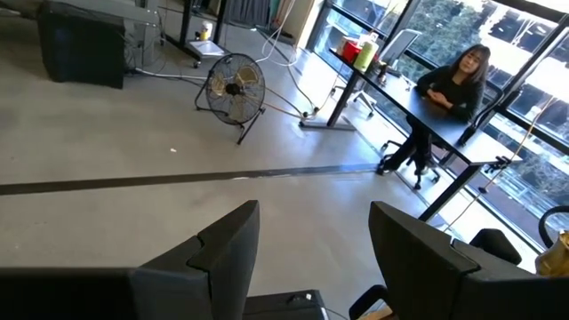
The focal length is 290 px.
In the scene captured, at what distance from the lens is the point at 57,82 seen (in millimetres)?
2045

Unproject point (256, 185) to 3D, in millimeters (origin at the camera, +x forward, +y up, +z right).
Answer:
(1992, -155, -212)

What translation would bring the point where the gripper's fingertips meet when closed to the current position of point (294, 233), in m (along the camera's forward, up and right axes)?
(1.671, -0.417, 0.037)

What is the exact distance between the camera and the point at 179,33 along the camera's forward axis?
3.234m

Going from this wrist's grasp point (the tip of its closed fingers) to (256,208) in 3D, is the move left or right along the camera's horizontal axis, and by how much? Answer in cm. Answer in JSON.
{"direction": "left", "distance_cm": 2.1}

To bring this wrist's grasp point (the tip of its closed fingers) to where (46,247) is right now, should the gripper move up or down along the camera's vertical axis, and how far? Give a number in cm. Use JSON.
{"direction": "down", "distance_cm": 33.9}

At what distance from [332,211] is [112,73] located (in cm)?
196.4

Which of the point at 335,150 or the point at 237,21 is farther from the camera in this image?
the point at 237,21

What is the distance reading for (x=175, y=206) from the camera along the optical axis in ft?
5.265

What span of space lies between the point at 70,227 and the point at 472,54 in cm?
287.4

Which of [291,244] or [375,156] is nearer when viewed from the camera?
[291,244]

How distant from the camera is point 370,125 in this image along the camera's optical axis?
351.8cm

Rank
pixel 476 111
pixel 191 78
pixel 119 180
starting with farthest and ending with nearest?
pixel 191 78, pixel 476 111, pixel 119 180

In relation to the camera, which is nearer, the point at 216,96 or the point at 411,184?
the point at 216,96

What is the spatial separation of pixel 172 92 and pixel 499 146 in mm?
2626

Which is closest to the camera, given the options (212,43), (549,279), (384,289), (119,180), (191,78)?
(549,279)

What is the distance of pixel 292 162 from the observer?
2366 mm

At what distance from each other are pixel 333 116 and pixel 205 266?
306.8 centimetres

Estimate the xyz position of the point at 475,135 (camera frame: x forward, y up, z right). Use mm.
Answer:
(2054, 196, 1354)

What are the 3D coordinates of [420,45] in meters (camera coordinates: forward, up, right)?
(3.554, 1.457, 1.654)

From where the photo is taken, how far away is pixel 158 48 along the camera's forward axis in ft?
9.233

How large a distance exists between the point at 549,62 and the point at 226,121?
3015 millimetres

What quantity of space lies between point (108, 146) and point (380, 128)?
9.560 feet

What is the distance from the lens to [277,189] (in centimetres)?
203.0

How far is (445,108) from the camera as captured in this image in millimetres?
2364

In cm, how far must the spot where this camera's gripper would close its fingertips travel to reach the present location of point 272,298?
92.2

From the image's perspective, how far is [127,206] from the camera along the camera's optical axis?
1.493 m
